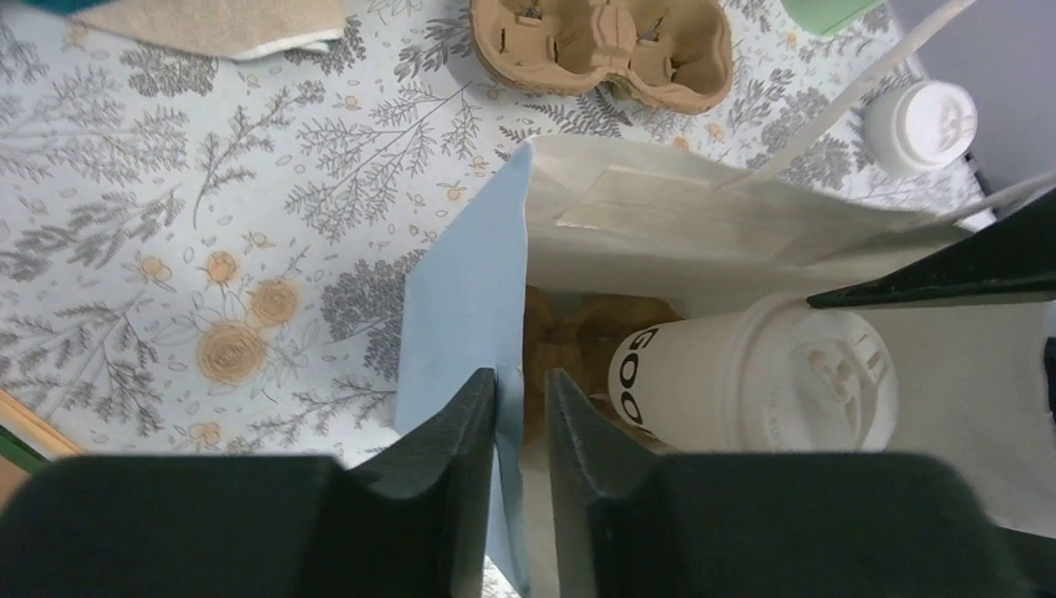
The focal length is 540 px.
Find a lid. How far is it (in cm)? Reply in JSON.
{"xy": [937, 117], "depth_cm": 52.5}
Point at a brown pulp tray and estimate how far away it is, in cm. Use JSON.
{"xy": [559, 46], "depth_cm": 42.2}
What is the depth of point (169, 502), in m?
0.032
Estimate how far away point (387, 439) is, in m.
0.372
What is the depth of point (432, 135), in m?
0.400
